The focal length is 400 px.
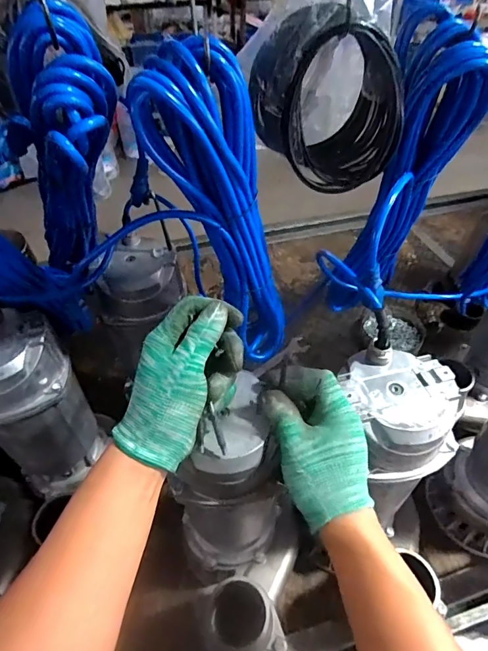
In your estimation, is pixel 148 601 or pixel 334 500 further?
pixel 148 601

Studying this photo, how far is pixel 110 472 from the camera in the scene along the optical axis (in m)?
0.301

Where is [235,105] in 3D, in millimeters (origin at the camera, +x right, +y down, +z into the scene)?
(-6, -172, 314)

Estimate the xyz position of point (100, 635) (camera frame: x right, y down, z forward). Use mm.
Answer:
(-98, 212, 275)

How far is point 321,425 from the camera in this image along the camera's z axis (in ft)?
1.153

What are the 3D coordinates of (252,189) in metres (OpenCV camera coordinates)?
(0.008, -0.126, 0.374)

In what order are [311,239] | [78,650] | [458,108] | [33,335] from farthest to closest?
[311,239] → [33,335] → [458,108] → [78,650]

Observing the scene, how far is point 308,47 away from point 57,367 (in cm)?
42.5

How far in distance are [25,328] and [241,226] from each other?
0.279m

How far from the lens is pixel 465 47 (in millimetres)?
337

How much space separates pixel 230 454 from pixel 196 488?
0.070 m

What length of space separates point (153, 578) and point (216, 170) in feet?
1.984

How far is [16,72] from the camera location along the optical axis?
0.289 meters

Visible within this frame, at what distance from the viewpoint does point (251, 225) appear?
393mm

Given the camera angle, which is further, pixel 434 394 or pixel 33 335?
pixel 33 335

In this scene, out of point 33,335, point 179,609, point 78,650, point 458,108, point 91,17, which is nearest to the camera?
point 78,650

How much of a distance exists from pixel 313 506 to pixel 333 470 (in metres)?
0.032

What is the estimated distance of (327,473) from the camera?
328mm

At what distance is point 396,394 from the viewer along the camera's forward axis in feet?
1.319

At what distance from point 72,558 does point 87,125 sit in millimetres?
298

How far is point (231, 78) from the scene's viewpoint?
11.79 inches

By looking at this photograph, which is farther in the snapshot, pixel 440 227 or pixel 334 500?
pixel 440 227

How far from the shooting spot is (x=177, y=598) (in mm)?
601
